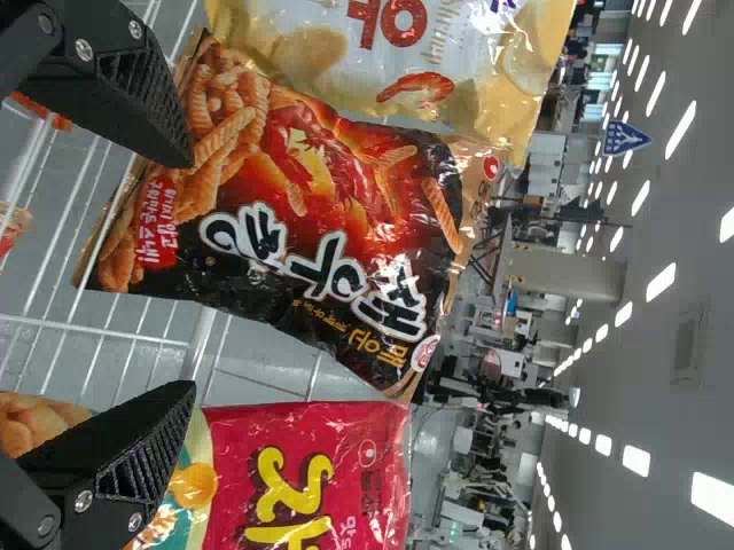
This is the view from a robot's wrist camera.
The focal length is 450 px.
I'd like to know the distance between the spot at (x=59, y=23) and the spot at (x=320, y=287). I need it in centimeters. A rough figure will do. 17 cm
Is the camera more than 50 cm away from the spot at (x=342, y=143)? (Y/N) N
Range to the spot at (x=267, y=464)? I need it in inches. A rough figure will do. 9 in
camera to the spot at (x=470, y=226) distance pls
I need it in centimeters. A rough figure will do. 27 cm
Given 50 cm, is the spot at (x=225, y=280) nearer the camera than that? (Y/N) Y
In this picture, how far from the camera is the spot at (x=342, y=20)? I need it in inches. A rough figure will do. 11 in
